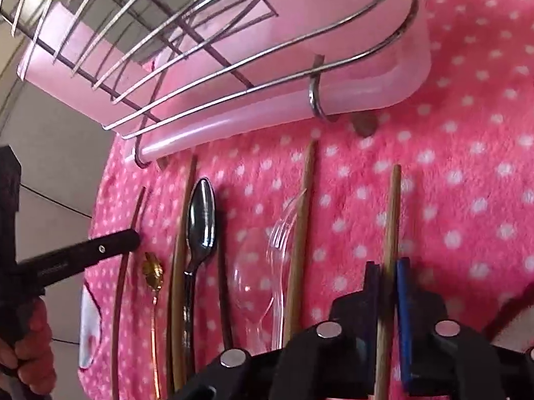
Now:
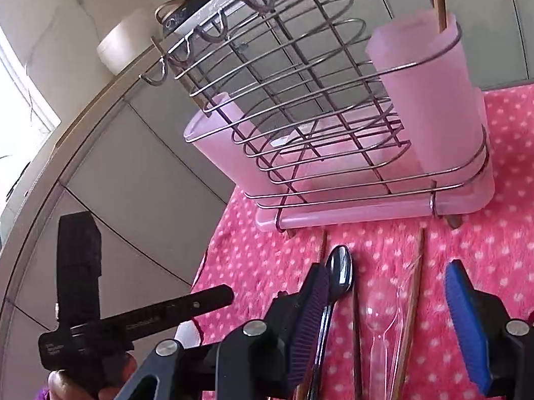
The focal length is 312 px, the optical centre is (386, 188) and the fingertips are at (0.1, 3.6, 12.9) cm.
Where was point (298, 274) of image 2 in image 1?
[167, 224]
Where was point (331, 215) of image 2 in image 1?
[184, 130]
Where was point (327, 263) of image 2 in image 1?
[189, 206]
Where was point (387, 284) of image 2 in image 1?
[261, 237]
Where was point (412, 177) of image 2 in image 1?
[273, 50]
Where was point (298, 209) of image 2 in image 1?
[155, 131]
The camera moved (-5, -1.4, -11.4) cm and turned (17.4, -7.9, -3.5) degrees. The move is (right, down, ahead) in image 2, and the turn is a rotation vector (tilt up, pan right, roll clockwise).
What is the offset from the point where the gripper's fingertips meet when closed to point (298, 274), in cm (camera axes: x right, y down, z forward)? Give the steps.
Same point in image 1: (167, 224)
Lens distortion: too large to triangulate
Estimated depth ≈ 31.3 cm
Right of the camera ≈ -9.3 cm
Down from the camera ≈ 9.1 cm
Offset = (right, down, depth) − fingertips = (-9.3, 9.1, 31.3) − (0.1, 3.6, 12.9) = (-9.4, 5.5, 18.4) cm
Would closing now pinch that exact spot? no
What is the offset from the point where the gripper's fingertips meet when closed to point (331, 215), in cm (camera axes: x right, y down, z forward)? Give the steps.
Same point in image 1: (184, 130)
Lens distortion: too large to triangulate
Estimated depth ≈ 30.0 cm
Right of the camera = (x − centre x) × depth / focal length = (331 − 386) × 30.0 / 312 = -5.3 cm
Down from the camera = (y − centre y) × depth / focal length = (215 − 188) × 30.0 / 312 = 2.6 cm
Offset = (right, down, depth) − fingertips = (-5.3, 2.6, 30.0) − (0.1, 3.6, 12.9) = (-5.4, -1.0, 17.1) cm
Would closing now pinch that exact spot? no
